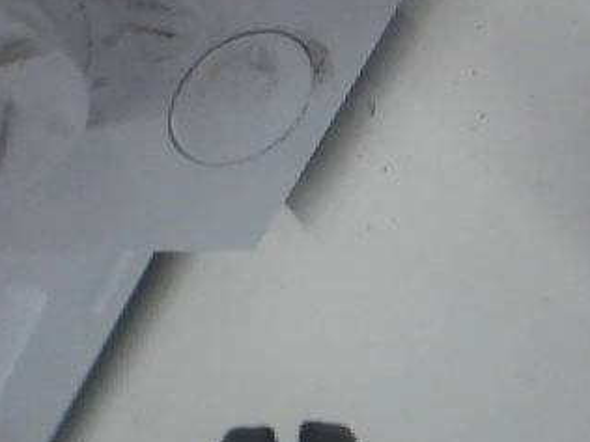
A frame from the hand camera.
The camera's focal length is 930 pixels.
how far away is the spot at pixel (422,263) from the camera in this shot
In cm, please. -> 22.4 cm
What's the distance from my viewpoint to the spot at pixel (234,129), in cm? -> 20.8 cm
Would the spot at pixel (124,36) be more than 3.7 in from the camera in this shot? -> Yes
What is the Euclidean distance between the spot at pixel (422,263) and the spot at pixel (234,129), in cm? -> 5.6 cm
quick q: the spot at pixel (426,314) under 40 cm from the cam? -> Yes
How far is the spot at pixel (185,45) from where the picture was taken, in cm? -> 18.5 cm
